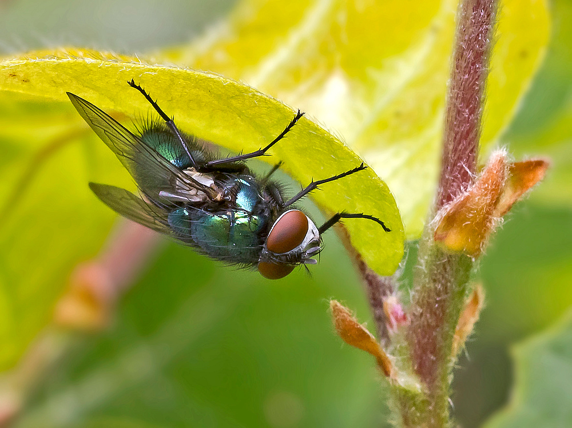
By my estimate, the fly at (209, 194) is 4.3 centimeters from the camera.
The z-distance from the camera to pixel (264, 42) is 5.1 centimeters.
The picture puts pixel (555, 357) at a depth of 4.6 centimeters.
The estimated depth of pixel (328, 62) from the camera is 4.7 centimeters.
